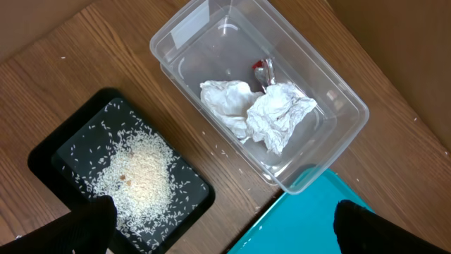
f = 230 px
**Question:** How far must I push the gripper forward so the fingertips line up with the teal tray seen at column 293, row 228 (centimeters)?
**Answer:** Roughly 23.2 cm.

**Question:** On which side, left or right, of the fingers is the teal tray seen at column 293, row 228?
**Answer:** Right, no doubt.

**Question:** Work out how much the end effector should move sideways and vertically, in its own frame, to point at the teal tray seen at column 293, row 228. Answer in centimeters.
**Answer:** You'd move 12.7 cm right and 28.9 cm down.

